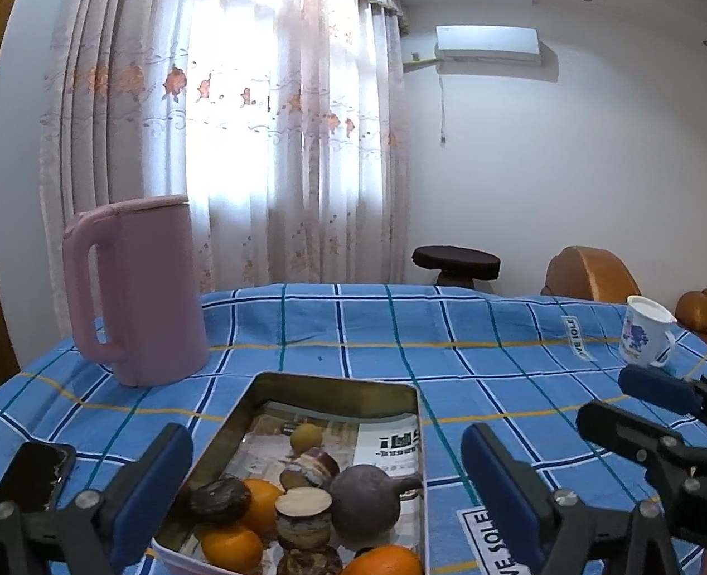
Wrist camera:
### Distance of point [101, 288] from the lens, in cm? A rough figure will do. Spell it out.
Thirty centimetres.

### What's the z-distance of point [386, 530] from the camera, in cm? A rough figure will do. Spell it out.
Seventeen centimetres.

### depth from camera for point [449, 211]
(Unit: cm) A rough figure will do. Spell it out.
Two hundred fifty-eight centimetres.

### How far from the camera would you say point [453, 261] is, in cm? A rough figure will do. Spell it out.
Two hundred nine centimetres.

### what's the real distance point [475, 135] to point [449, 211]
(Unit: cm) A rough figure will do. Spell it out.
Sixty-six centimetres.

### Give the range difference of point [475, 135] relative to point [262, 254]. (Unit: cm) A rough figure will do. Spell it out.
Ninety-five centimetres.

